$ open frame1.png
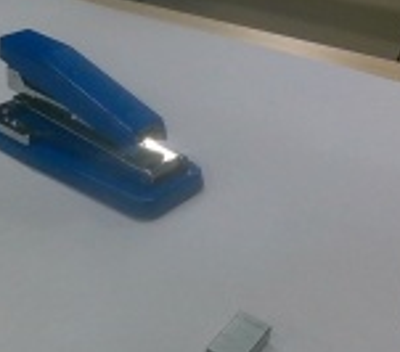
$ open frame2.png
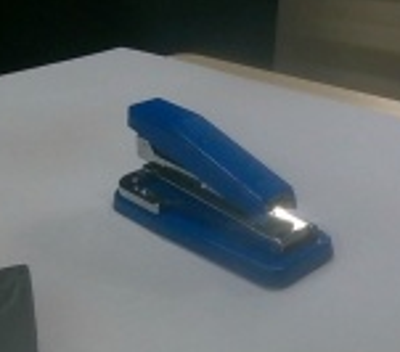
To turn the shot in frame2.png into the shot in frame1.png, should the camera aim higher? no
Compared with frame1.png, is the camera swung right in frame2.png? no
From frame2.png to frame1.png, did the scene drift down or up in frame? up
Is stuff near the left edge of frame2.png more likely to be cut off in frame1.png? yes
